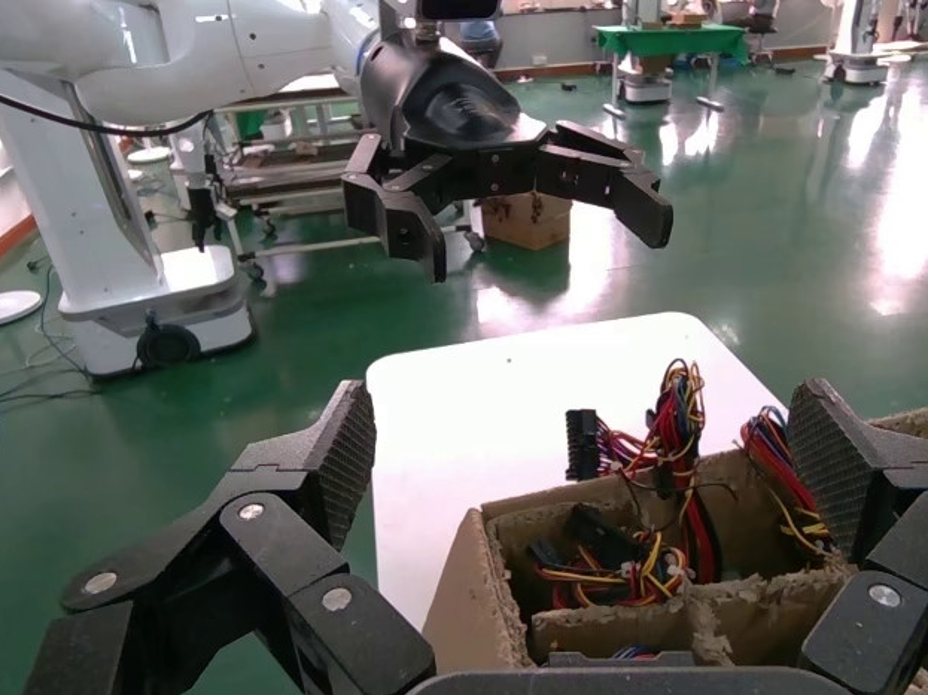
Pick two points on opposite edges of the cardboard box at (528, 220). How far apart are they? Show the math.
Actual span: about 45.5 cm
Endpoints: (482, 217), (570, 223)
Span in the image = sqrt((570 - 482)^2 + (223 - 217)^2) = 88 px
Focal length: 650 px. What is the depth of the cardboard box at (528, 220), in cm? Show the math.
Depth = focal length * actual span / span in the image = 650 * 45.5 / 88 = 336.1 cm
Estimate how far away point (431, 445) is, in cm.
89.3
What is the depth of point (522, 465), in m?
0.851
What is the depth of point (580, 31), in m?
6.843
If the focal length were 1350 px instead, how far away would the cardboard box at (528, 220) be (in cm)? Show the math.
Depth = focal length * actual span / span in the image = 1350 * 45.5 / 88 = 698.0 cm
